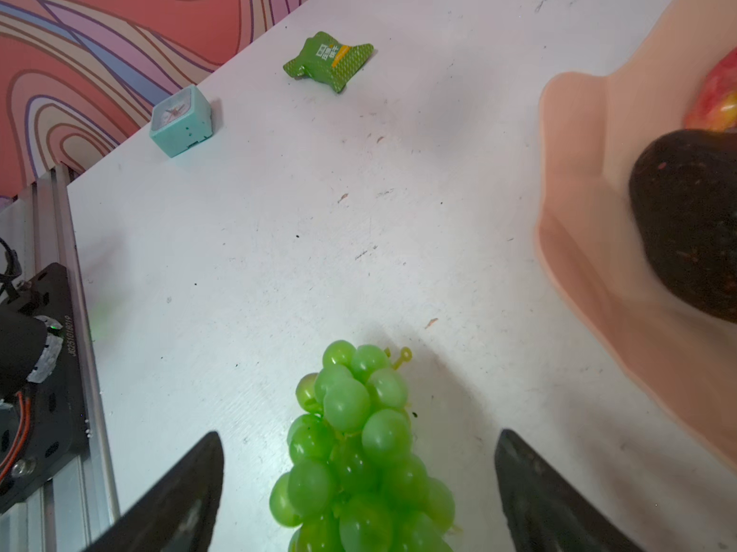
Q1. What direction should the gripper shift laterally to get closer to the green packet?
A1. left

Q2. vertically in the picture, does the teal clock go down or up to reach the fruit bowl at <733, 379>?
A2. down

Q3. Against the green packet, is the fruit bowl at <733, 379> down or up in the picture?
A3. down

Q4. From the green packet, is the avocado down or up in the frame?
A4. down

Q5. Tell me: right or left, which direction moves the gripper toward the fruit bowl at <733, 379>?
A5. right

